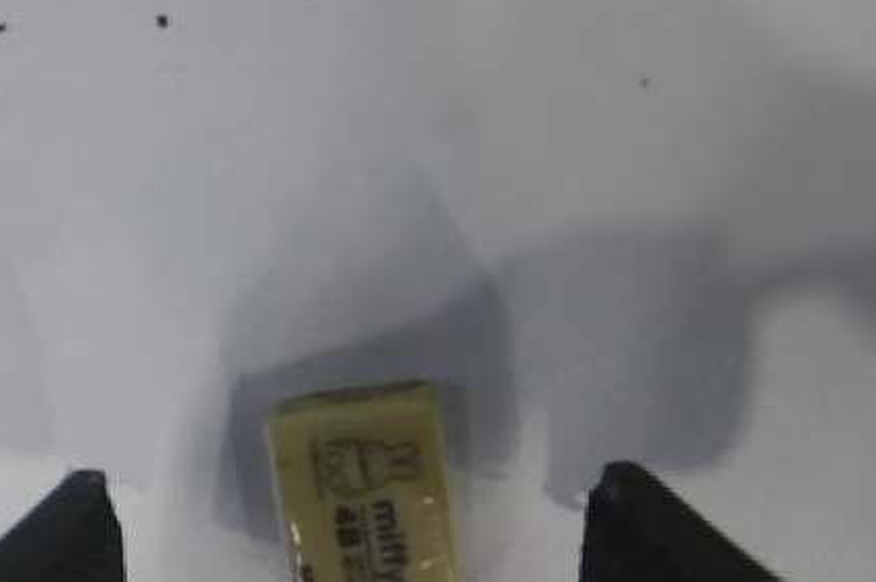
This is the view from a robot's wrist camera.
> Work out how far the gripper fingertips are from the eraser at (370, 515). (Unit: inches) Just the number.
0.2
